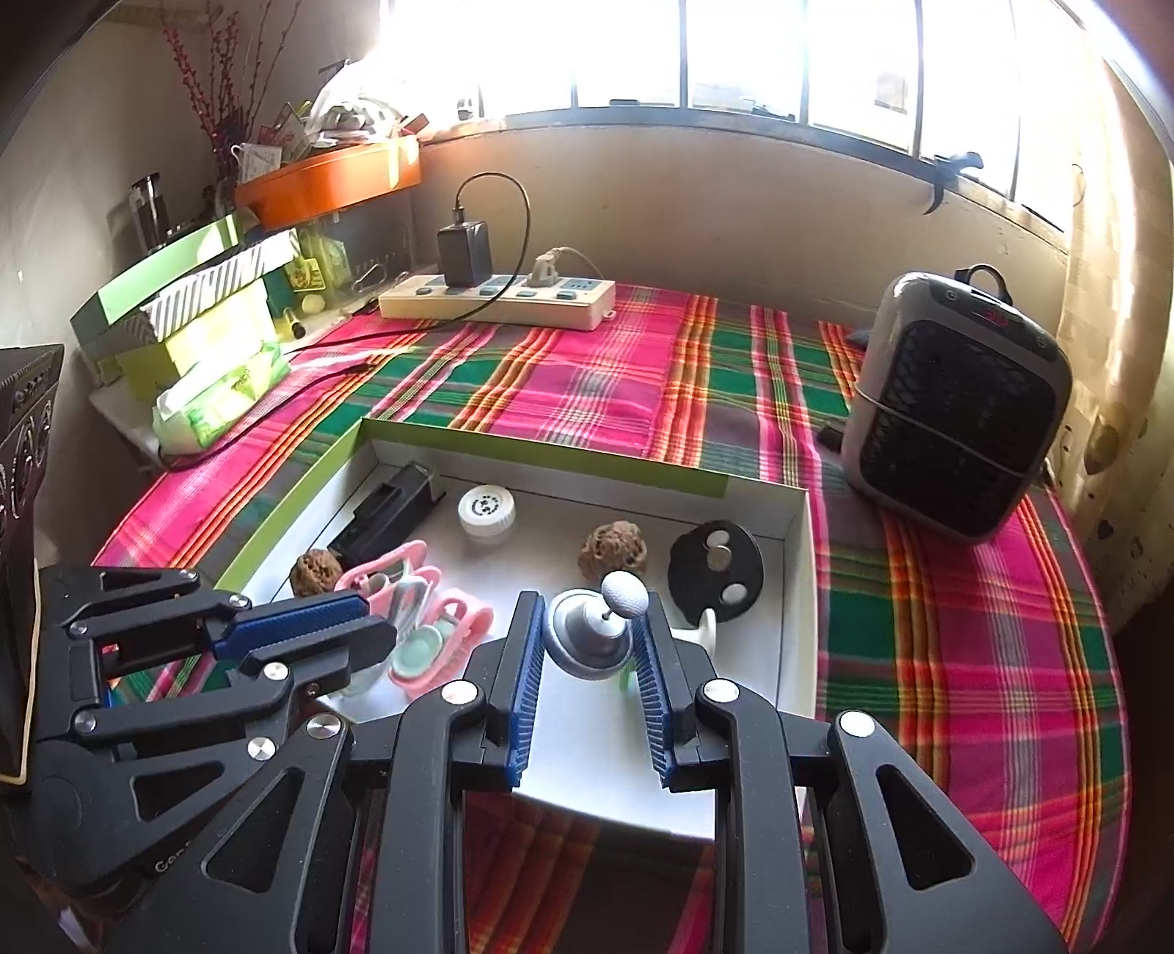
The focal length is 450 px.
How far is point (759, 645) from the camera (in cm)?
16.7
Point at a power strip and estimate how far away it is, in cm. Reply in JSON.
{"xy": [572, 303], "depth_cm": 37.0}
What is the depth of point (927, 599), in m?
0.174
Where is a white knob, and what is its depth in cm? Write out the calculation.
Location: (621, 591)
Endpoints: (614, 571), (636, 617)
Apparent size = sqrt((636 - 614)**2 + (617 - 571)**2) = 51 px
Physical size ~ 1.2 cm
Depth = focal length * physical size / apparent size = 450 * 1.2 / 51 = 10.6 cm
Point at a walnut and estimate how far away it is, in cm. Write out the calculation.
Location: (617, 544)
Endpoints: (578, 560), (645, 543)
Apparent size = sqrt((645 - 578)**2 + (560 - 543)**2) = 69 px
Physical size ~ 2.8 cm
Depth = focal length * physical size / apparent size = 450 * 2.8 / 69 = 18.3 cm
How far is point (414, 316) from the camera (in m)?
0.430
